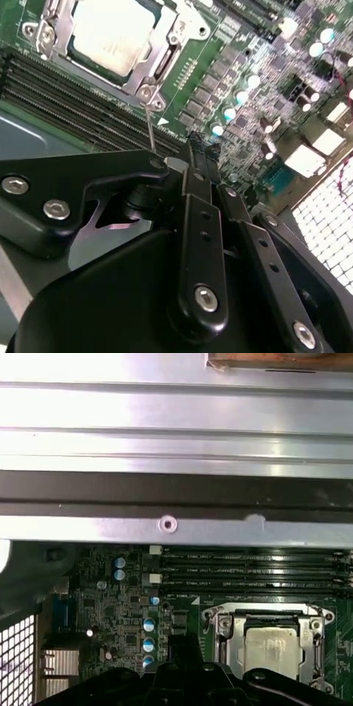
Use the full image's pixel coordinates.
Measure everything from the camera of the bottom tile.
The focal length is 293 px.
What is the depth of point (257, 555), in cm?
22.4
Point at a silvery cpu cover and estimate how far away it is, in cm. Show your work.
Location: (267, 611)
Edge pixels: (203, 633), (323, 645)
Apparent size = √((323 - 203)² + (645 - 633)²) = 121 px
True size ≈ 9.1 cm
Distance = focal length · true size / apparent size = 293 · 9.1 / 121 = 22.0 cm
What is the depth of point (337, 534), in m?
0.076
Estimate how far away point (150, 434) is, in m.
0.255
